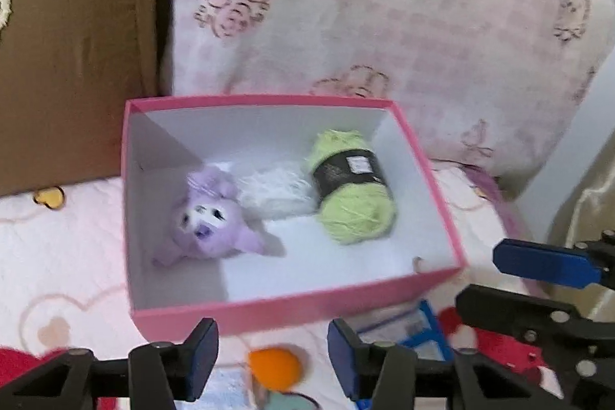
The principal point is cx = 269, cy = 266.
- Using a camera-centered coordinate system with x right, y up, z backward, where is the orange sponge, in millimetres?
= 5, -111, -315
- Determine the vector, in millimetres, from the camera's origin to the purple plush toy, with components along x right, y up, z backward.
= -55, 9, -352
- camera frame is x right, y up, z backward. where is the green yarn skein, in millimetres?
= 90, 25, -366
